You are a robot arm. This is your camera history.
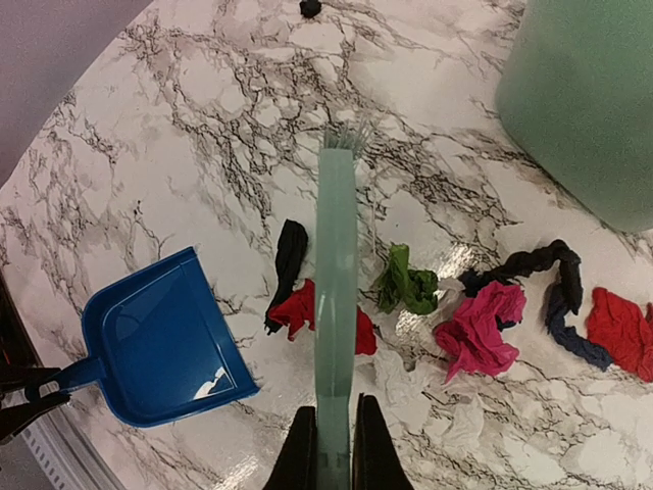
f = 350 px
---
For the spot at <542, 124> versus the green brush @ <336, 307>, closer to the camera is the green brush @ <336, 307>.
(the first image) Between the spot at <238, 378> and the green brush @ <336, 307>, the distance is two hundred eleven millimetres.
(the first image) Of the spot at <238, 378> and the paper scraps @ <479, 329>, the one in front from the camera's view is the paper scraps @ <479, 329>.
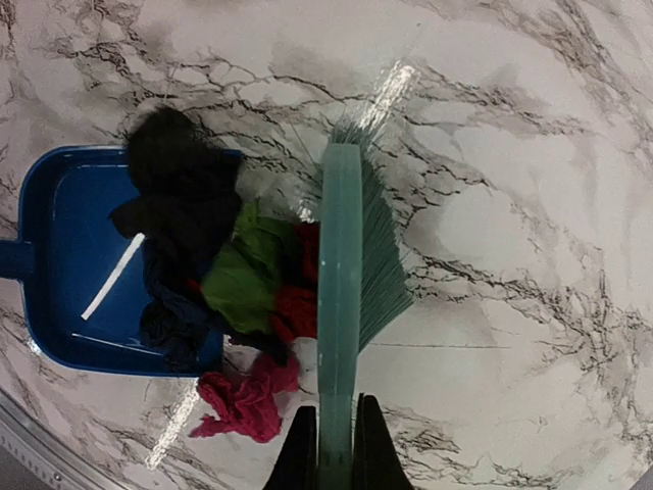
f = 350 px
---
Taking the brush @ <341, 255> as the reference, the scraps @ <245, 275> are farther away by seventy-two millimetres.
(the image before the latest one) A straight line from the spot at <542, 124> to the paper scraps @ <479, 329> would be one hundred forty-four millimetres long.
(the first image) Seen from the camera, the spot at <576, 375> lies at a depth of two hundred ten millimetres.
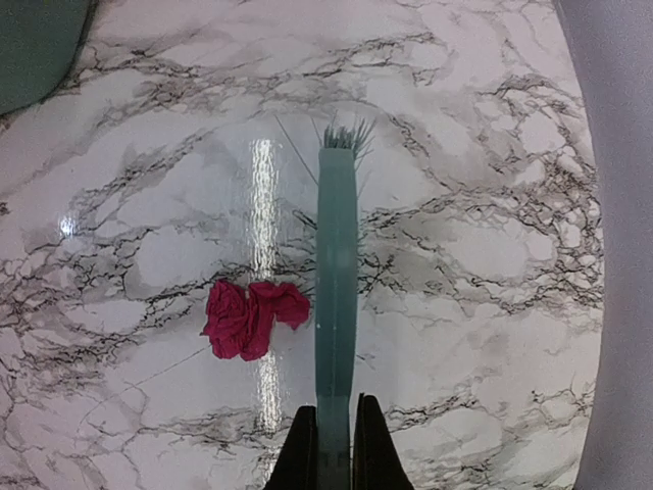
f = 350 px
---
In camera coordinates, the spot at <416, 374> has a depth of two hundred forty-nine millimetres.
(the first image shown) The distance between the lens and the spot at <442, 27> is two hundred eighty-three millimetres.
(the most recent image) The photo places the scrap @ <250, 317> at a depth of two hundred thirty-nine millimetres.
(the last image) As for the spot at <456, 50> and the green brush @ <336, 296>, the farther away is the spot at <456, 50>.
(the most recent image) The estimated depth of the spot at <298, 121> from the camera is two hundred forty-nine millimetres.
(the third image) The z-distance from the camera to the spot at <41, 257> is two hundred twenty-seven millimetres.
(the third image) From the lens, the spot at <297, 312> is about two hundred forty-two millimetres away.
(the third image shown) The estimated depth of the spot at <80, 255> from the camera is two hundred thirty-one millimetres.
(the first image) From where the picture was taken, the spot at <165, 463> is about two hundred fifty-three millimetres away.
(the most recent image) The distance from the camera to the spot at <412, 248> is two hundred fifty-three millimetres.
